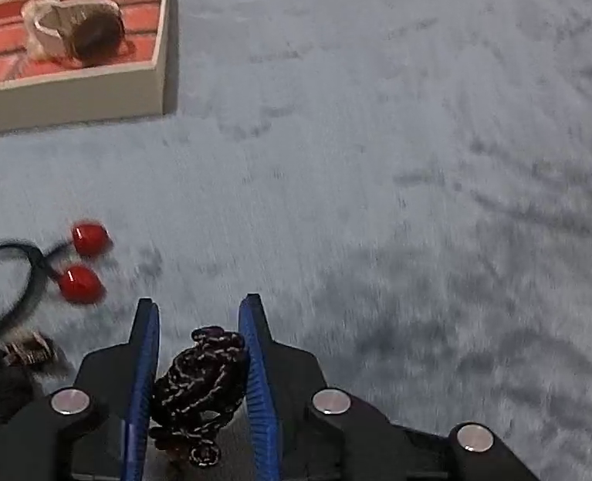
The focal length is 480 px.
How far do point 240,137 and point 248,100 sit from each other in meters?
0.04

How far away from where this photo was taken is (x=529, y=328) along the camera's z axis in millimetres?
181

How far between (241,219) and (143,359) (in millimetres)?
127

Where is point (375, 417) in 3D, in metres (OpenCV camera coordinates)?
(0.015, 0.030, 0.078)

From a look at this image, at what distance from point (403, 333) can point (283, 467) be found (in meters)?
0.12

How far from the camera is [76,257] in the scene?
7.49 inches

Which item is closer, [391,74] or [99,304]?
[99,304]

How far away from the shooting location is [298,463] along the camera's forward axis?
0.07m

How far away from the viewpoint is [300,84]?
295mm

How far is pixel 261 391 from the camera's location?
0.09 m

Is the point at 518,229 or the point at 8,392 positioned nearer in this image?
the point at 8,392

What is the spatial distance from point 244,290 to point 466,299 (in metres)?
0.09

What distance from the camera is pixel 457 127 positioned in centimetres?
26.4

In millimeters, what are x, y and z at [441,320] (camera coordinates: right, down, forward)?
(58, 32, 182)

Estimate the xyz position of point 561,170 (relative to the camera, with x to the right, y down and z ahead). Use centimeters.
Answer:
(15.6, -3.5, 24.3)

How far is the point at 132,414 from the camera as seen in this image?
2.91 inches

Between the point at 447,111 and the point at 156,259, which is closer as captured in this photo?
the point at 156,259

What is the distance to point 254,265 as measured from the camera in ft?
0.64

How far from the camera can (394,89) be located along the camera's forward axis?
11.51 inches

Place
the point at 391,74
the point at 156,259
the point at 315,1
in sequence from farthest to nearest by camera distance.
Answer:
the point at 315,1
the point at 391,74
the point at 156,259

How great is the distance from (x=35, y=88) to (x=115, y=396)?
0.22 meters

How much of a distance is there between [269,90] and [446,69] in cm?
12.9

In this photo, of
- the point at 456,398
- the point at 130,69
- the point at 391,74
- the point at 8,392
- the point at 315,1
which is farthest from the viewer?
the point at 315,1
